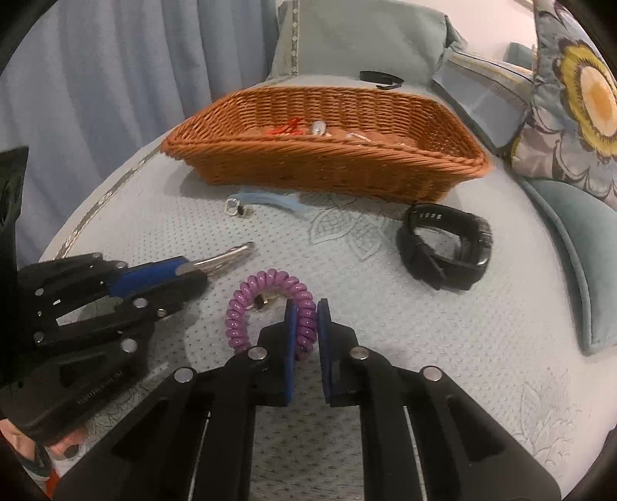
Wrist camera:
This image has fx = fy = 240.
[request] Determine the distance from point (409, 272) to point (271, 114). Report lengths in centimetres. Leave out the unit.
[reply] 28.2
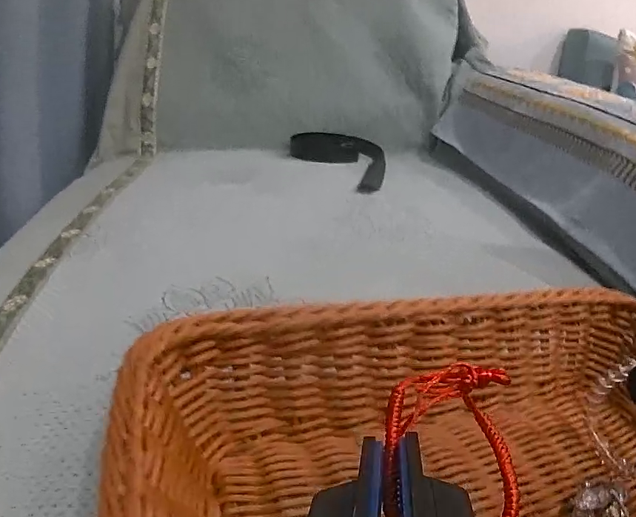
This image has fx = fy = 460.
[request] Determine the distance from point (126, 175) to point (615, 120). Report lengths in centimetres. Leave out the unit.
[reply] 77.4
